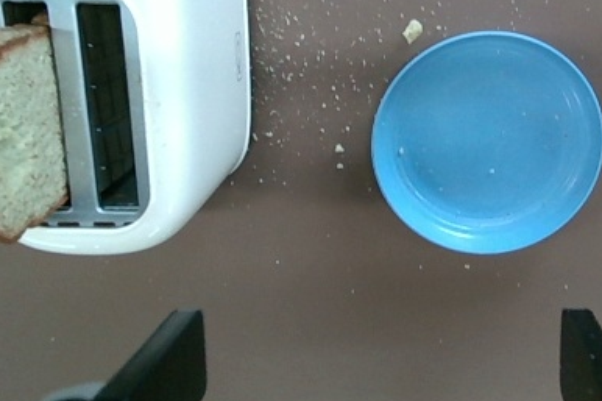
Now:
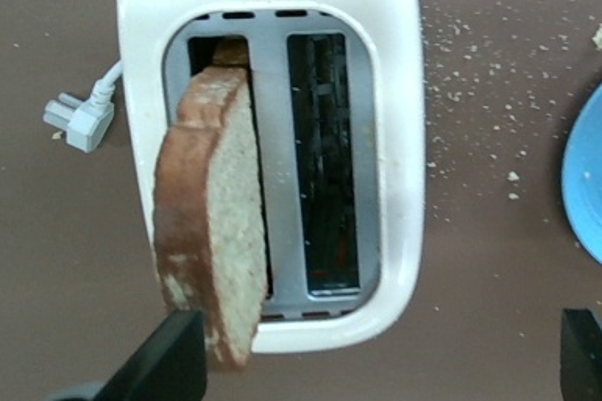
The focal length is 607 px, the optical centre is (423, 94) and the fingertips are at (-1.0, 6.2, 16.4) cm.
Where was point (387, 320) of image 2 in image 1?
[159, 232]
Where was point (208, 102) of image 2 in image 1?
out of view
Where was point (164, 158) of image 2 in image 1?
out of view
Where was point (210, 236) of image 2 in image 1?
out of view
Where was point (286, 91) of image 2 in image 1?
[76, 45]
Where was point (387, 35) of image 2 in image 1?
[148, 6]
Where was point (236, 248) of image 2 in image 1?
[15, 154]
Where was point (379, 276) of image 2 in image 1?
[149, 195]
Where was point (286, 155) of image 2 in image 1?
[78, 94]
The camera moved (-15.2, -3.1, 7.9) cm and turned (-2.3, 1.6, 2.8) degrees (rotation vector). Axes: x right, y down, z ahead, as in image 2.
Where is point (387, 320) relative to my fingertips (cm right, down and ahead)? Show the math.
Match in image 1: (159, 232)
Lens distortion: small
Without the rotation = (159, 232) rotated by (2.3, -1.6, -2.8) degrees = (148, 221)
Shift in x = 148 − 387 = -239 px
Pixels from centre = 148 − 423 = -275 px
Depth = (focal length × move right − pixels from centre × move ahead) ÷ shift = (607 × (-15.2) − (-275) × 7.9) ÷ (-239) = (-9226.4 − (-2172.5)) ÷ (-239) = -7053.9 ÷ (-239) = 29.5 cm
Right of the camera = (x − centre x) × depth ÷ focal length = (387 − 423) × 29.5 ÷ 607 = -1.7 cm
Down from the camera = (y − centre y) × depth ÷ focal length = (320 − 94) × 29.5 ÷ 607 = 11.0 cm
Offset = (right, down, depth) − fingertips = (-1.7, 11.0, 29.5) − (-1.0, 6.2, 16.4) = (-0.7, 4.8, 13.1) cm
Between the fingers? no
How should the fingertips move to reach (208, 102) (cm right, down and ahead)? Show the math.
Match in image 1: out of view, so can't triangulate
Estimated depth ≈ 22.2 cm
Right of the camera = (x − centre x) × depth ÷ focal length = (208 − 423) × 22.2 ÷ 607 = -7.9 cm
Down from the camera = (y − centre y) × depth ÷ focal length = (102 − 94) × 22.2 ÷ 607 = 0.3 cm
Offset = (right, down, depth) − fingertips = (-7.9, 0.3, 22.2) − (-1.0, 6.2, 16.4) = (-6.9, -5.9, 5.8) cm
Between the fingers? no
